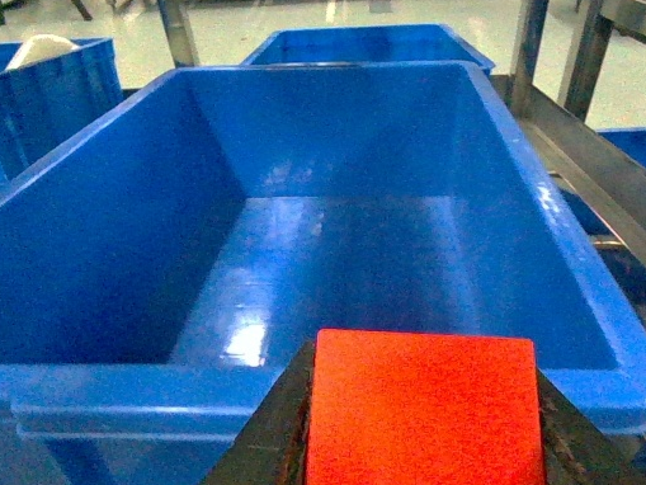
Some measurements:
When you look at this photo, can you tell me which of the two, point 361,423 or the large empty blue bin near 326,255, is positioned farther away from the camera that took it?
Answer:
The large empty blue bin near 326,255 is the more distant one.
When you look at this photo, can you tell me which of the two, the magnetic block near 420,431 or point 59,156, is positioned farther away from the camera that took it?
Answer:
Point 59,156 is the more distant one.
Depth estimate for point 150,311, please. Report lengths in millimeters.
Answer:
Depth: 492 millimeters.
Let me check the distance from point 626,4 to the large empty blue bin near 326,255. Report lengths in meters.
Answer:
Around 0.657 meters.
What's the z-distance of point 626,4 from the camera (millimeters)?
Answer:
Roughly 777 millimeters.
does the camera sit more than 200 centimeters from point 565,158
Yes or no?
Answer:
no
